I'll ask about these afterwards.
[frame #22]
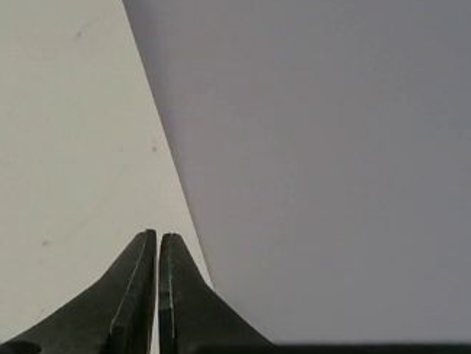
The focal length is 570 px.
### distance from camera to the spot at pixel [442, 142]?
Around 450 mm.

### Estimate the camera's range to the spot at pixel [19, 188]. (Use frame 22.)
Around 389 mm.

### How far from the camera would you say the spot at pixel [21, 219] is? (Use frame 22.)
Around 390 mm.

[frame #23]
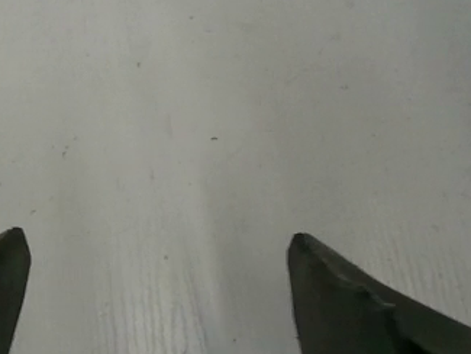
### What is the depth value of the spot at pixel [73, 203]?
Around 268 mm.

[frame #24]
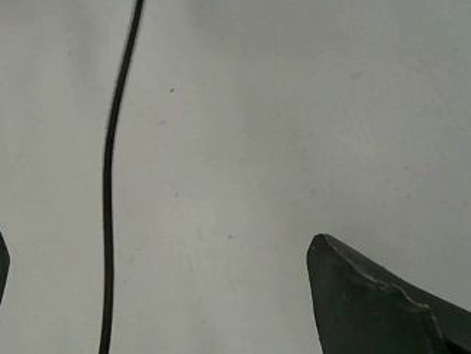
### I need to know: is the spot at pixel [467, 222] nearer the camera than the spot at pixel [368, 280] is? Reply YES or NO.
NO.

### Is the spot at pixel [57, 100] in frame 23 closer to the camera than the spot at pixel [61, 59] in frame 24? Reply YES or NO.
YES.

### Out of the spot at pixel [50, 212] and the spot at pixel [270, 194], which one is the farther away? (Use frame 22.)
The spot at pixel [270, 194].

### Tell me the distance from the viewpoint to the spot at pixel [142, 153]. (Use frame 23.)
Around 268 mm.

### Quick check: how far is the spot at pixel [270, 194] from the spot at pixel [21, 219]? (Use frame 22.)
Around 239 mm.

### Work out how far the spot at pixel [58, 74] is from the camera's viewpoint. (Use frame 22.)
Around 422 mm.

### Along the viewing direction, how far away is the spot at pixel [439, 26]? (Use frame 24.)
Around 397 mm.

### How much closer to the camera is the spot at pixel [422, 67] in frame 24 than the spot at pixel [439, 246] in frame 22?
106 mm.

